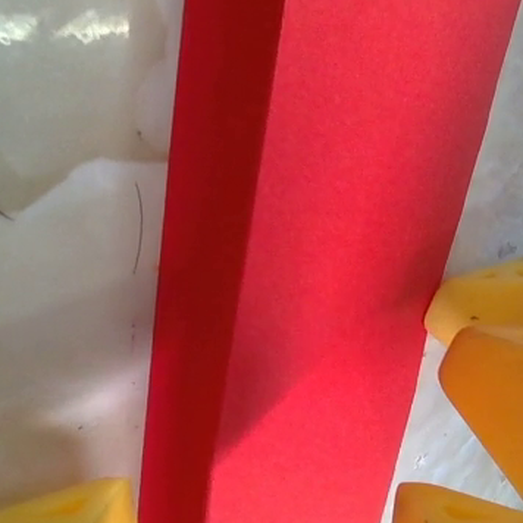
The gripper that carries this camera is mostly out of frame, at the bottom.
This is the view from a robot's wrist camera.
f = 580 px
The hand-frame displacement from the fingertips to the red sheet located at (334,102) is 1 cm right, 6 cm up and 3 cm forward.
